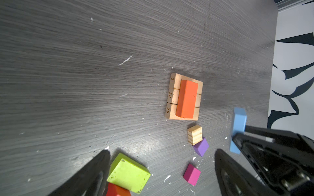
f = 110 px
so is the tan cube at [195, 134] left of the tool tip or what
No.
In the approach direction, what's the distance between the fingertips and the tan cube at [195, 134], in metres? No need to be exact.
Approx. 0.10 metres.
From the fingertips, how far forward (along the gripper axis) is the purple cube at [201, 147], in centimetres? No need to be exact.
Approx. 10 centimetres.
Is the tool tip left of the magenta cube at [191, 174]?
Yes.
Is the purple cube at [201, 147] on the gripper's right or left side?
Right.
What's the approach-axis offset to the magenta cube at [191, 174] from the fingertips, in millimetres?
Approx. 72 millimetres.
